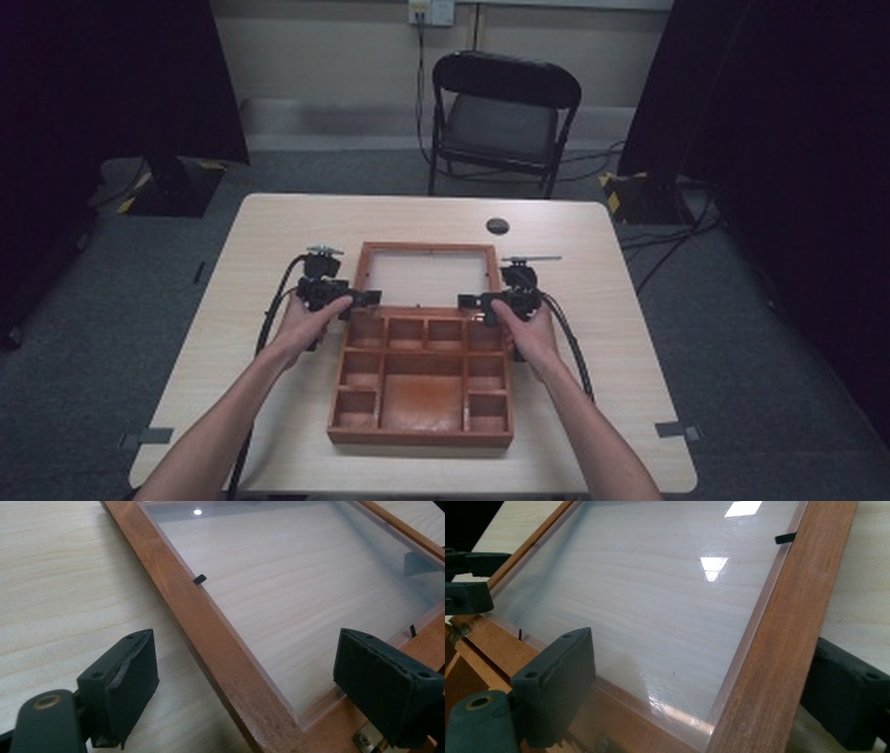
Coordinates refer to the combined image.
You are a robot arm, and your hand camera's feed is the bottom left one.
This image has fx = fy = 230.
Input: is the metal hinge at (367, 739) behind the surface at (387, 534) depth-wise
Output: no
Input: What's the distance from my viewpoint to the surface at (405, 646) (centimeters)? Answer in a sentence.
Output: From where the picture was taken, the surface at (405, 646) is about 11.1 cm away.
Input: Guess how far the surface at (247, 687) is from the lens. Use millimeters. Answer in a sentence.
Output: From the viewpoint of this photo, the surface at (247, 687) is 77 mm away.
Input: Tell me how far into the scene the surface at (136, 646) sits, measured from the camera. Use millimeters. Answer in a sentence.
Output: The distance from the camera to the surface at (136, 646) is 80 mm.
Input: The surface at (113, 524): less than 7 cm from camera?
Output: no
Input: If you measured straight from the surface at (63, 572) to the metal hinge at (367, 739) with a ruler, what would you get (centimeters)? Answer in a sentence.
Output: The surface at (63, 572) and the metal hinge at (367, 739) sit about 16.1 cm from each other.
